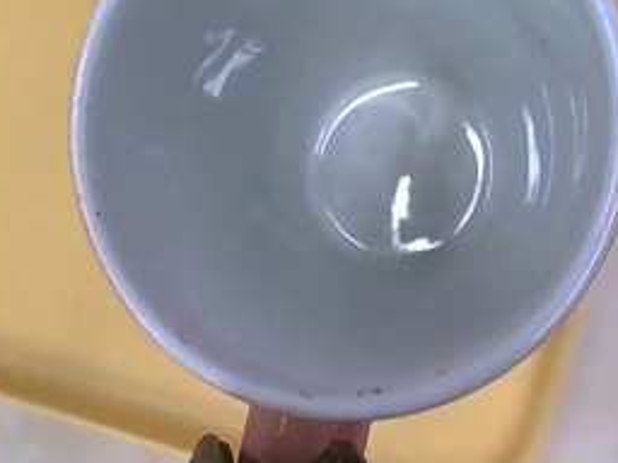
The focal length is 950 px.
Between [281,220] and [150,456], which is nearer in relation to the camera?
[281,220]

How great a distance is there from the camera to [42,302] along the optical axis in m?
0.283

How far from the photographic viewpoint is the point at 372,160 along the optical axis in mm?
138

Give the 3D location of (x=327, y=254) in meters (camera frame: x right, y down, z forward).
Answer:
(0.003, 0.003, 0.136)

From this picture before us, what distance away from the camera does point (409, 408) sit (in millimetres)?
112

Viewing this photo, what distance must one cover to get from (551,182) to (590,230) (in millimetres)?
14

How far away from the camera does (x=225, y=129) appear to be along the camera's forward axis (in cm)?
13.1

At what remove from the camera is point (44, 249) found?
28.4 centimetres

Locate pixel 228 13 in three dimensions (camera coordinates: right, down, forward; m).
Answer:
(-0.010, -0.027, 0.124)

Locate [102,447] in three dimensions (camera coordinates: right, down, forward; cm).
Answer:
(-6.2, 6.5, 27.8)

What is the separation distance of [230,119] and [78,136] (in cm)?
2.3

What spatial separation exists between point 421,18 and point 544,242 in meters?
0.034

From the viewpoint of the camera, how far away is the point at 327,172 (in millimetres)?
139

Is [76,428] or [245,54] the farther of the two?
[76,428]

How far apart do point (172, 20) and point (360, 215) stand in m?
0.039

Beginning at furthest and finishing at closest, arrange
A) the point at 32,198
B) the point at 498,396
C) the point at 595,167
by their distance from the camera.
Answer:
the point at 32,198 > the point at 498,396 > the point at 595,167

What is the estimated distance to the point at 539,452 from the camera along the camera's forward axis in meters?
0.262

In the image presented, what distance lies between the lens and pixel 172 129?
0.125 metres

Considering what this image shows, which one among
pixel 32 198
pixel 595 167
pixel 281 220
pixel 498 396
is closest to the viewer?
pixel 595 167

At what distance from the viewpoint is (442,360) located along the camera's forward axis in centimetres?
11.5

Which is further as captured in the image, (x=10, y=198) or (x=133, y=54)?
(x=10, y=198)

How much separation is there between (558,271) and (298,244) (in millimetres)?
41
